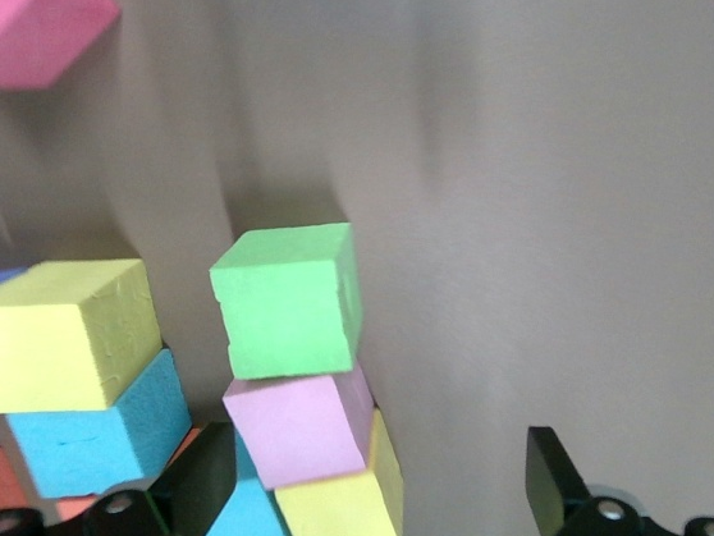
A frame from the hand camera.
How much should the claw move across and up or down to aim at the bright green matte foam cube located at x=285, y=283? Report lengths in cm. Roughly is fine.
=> Left by 5 centimeters and up by 5 centimeters
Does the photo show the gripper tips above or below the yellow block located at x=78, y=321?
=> Below
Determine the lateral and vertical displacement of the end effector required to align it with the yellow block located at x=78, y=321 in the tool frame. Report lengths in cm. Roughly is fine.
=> Left by 15 centimeters and up by 3 centimeters
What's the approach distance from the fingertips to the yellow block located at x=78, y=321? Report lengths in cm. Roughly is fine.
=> Approx. 7 centimeters
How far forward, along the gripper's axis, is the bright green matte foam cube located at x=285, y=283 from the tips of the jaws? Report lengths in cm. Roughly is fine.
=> Approx. 7 centimeters
